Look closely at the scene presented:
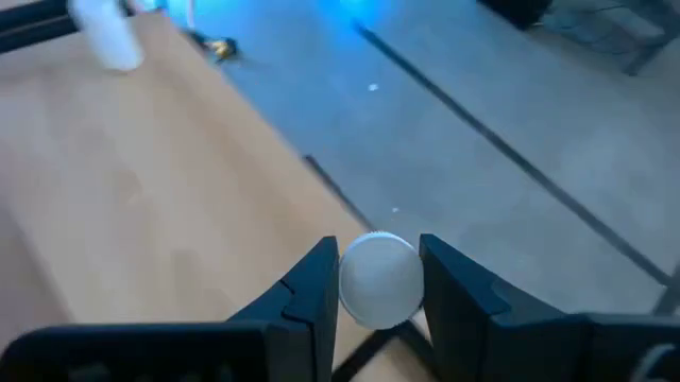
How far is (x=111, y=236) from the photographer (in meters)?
0.243

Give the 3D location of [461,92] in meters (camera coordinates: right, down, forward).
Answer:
(0.638, -0.549, 1.914)

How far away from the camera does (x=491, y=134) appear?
180.8 centimetres

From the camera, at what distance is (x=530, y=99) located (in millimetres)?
2002

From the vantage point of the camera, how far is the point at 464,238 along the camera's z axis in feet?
4.851

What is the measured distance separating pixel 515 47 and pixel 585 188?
3.437 ft

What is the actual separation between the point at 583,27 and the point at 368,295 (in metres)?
3.213

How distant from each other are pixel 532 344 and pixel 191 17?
218.8 cm

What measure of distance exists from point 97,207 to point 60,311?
7.3 centimetres

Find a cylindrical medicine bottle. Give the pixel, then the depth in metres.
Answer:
(379, 278), 0.094 metres

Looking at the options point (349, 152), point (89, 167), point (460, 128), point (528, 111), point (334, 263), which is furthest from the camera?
point (528, 111)

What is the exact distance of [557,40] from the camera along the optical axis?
2.363 metres

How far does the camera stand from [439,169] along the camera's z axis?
64.20 inches

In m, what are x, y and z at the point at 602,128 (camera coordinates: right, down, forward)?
(1.503, -0.367, 2.003)

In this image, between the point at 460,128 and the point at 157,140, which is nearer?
the point at 157,140

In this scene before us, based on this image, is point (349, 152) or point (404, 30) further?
point (404, 30)

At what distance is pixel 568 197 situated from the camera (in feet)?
5.575

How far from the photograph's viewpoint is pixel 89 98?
0.952 feet
